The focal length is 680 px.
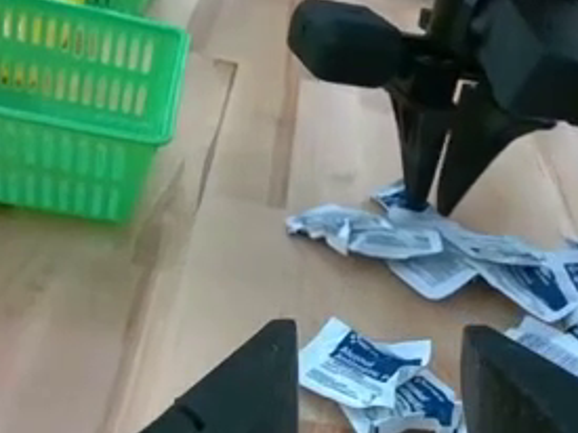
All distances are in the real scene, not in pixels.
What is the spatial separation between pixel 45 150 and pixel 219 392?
0.238 metres

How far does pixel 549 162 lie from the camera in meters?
0.487

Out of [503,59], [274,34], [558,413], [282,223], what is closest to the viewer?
[558,413]

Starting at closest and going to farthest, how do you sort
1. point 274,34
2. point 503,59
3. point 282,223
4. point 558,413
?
point 558,413 < point 503,59 < point 282,223 < point 274,34

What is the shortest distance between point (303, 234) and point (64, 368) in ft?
0.464

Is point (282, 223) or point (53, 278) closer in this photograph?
point (53, 278)

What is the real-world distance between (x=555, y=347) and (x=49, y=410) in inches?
8.61

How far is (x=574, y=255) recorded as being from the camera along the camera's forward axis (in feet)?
1.227

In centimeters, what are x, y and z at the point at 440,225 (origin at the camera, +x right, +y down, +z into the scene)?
(8.4, 0.5, 37.3)

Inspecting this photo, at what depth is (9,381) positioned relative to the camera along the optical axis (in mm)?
251

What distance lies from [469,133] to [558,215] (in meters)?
0.117

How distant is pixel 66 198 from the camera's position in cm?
31.2

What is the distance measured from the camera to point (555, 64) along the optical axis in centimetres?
26.4

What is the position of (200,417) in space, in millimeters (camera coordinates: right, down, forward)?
(-9, 21, 73)

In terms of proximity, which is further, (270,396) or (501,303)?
(501,303)

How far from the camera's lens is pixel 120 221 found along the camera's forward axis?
332 millimetres

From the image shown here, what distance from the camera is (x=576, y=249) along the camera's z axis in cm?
38.2

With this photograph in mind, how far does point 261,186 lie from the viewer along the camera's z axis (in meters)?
0.382

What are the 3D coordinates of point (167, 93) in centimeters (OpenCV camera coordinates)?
(-5.8, -5.9, 33.1)

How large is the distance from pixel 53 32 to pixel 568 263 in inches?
11.92

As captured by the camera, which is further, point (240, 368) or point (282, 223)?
point (282, 223)

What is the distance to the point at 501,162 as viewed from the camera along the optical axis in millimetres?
469

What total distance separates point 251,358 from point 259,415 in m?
0.018
